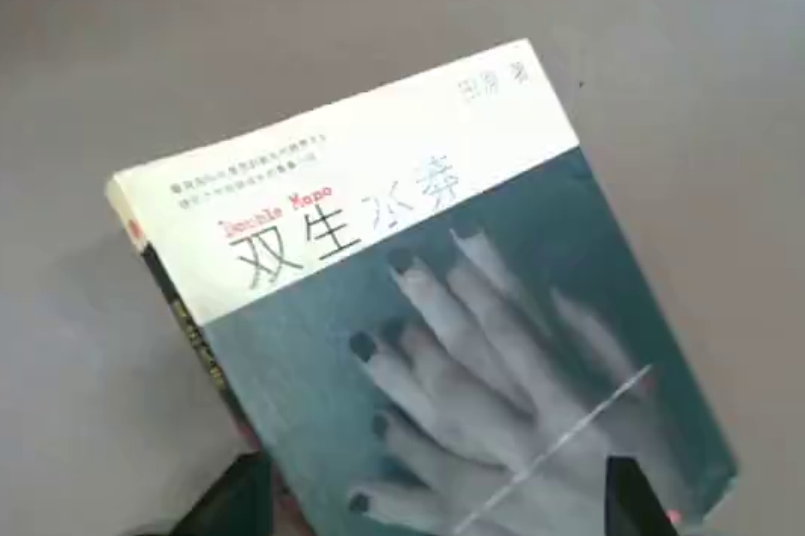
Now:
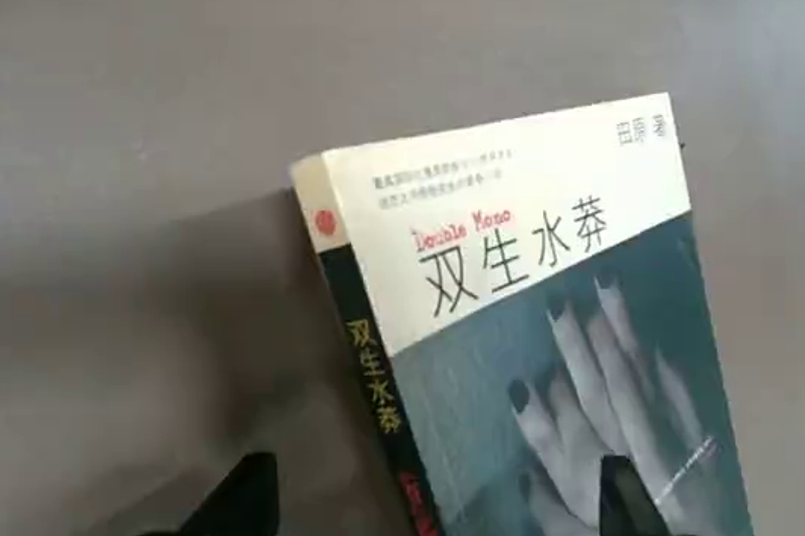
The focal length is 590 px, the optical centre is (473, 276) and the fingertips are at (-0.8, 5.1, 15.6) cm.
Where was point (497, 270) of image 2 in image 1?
[322, 240]
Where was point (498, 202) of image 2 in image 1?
[316, 181]
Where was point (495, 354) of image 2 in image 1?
[329, 313]
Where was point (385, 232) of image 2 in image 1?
[188, 227]
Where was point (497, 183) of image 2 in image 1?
[312, 165]
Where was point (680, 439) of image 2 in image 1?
[598, 370]
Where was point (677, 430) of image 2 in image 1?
[592, 362]
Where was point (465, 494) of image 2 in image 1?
[300, 435]
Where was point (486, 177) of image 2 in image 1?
[299, 163]
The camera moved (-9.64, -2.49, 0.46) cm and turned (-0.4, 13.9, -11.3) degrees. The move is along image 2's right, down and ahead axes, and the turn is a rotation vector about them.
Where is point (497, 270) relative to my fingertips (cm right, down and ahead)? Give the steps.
Same point in image 1: (322, 240)
Lens distortion: small
Without the rotation = (322, 240) rotated by (0.4, -13.9, 11.3) degrees = (169, 185)
Shift in x = 169 − 497 = -328 px
Pixels from centre = 169 − 473 = -304 px
Depth = (focal length × move right − pixels from centre × move ahead) / shift = (590 × (-9.64) − (-304) × 0.46) / (-328) = (-5687.6 − (-139.84)) / (-328) = -5547.76 / (-328) = 16.9 cm
Right of the camera = (x − centre x) × depth / focal length = (497 − 473) × 16.9 / 590 = 0.7 cm
Down from the camera = (y − centre y) × depth / focal length = (270 − 276) × 16.9 / 590 = -0.2 cm
From the fingertips = (right, down, depth) − fingertips = (0.7, -0.2, 16.9) − (-0.8, 5.1, 15.6) = (1.5, -5.3, 1.3) cm
Is that point where the fingertips would close? no
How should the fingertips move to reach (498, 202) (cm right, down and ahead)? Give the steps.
Same point in image 1: (316, 181)
Lens distortion: small
Without the rotation = (316, 181) rotated by (0.4, -13.9, 11.3) degrees = (175, 120)
Shift in x = 175 − 498 = -323 px
Pixels from centre = 175 − 473 = -298 px
Depth = (focal length × move right − pixels from centre × move ahead) / shift = (590 × (-9.64) − (-298) × 0.46) / (-323) = (-5687.6 − (-137.08)) / (-323) = -5550.52 / (-323) = 17.2 cm
Right of the camera = (x − centre x) × depth / focal length = (498 − 473) × 17.2 / 590 = 0.7 cm
Down from the camera = (y − centre y) × depth / focal length = (202 − 276) × 17.2 / 590 = -2.2 cm
From the fingertips = (right, down, depth) − fingertips = (0.7, -2.2, 17.2) − (-0.8, 5.1, 15.6) = (1.5, -7.3, 1.6) cm
Is that point where the fingertips would close? no
